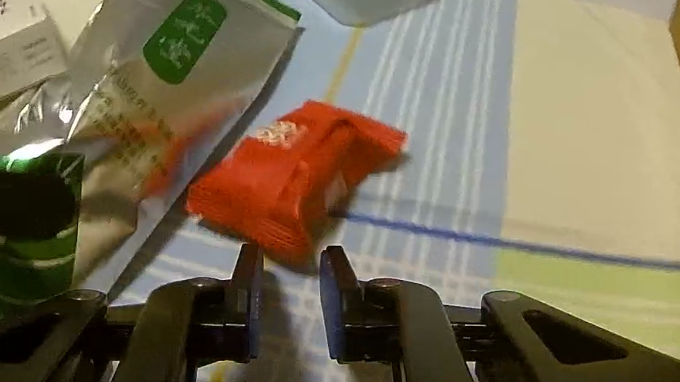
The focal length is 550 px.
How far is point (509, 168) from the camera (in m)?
0.196
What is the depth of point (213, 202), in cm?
17.5
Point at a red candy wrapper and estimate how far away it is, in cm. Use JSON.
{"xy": [273, 195], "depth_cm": 16.8}
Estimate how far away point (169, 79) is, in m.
0.195
